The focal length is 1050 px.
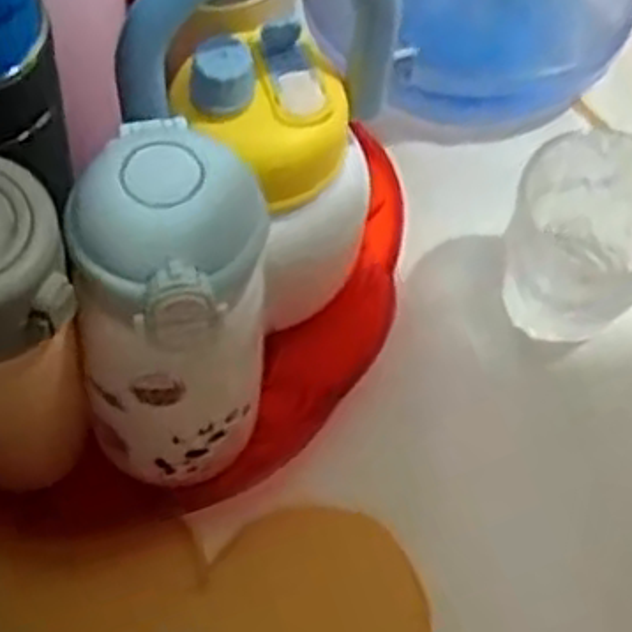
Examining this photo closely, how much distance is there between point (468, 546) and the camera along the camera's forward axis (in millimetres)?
518

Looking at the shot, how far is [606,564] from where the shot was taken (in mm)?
509

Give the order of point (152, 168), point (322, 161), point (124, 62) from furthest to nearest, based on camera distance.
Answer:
1. point (322, 161)
2. point (124, 62)
3. point (152, 168)

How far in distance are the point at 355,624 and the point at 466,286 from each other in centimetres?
19.5

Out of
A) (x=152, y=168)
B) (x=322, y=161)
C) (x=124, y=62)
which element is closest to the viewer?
(x=152, y=168)

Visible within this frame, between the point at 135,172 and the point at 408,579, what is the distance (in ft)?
0.820

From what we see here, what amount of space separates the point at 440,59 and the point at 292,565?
283 mm

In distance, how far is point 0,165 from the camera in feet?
1.156

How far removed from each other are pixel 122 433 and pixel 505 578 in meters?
0.198

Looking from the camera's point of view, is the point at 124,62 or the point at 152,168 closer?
the point at 152,168

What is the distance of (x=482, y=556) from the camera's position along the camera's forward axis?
51.6 centimetres

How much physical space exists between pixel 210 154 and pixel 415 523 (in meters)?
0.231

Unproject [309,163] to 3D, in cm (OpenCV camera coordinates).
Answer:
(-0.3, -6.4, 45.8)

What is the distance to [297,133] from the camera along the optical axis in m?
0.448

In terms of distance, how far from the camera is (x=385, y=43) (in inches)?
18.07

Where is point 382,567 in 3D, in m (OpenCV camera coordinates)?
(0.032, 0.122, 0.508)

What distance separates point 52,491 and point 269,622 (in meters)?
0.120

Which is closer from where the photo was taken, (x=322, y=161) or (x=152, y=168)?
(x=152, y=168)

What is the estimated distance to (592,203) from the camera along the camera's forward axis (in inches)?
22.11

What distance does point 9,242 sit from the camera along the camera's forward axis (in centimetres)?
34.1

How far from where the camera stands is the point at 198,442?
0.455m

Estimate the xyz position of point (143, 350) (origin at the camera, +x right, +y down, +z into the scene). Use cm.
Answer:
(-6.4, 1.3, 38.9)
